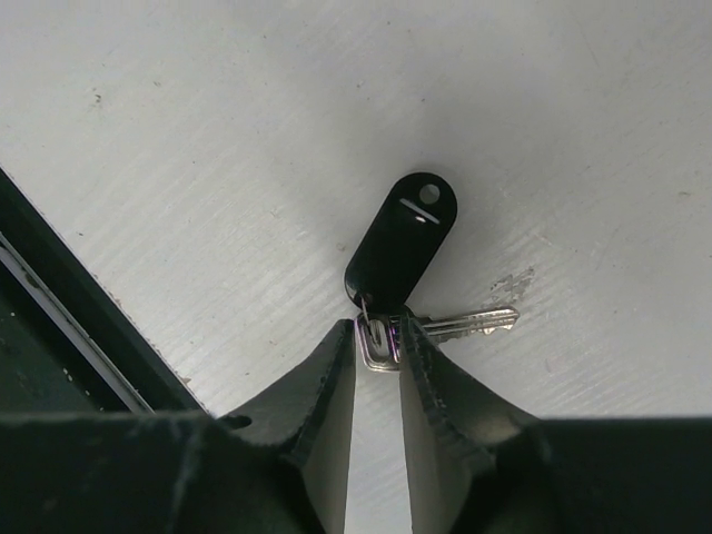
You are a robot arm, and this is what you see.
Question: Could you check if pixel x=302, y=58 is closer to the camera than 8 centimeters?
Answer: No.

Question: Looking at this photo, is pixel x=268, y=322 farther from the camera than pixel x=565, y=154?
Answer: Yes.

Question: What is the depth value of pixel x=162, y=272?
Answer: About 16.8 centimeters.

